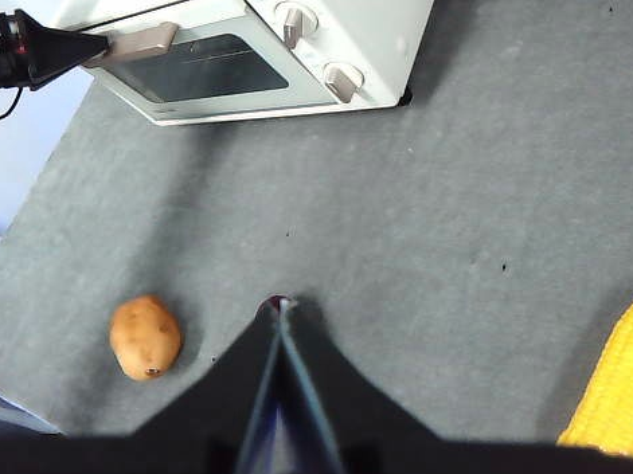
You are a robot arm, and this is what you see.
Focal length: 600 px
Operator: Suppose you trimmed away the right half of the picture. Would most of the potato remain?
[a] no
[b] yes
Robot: [b]
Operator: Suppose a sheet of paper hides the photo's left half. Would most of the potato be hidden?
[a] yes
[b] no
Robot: [a]
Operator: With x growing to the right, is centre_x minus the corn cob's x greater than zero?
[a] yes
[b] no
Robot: [b]
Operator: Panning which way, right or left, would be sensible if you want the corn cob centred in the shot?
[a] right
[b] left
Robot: [a]
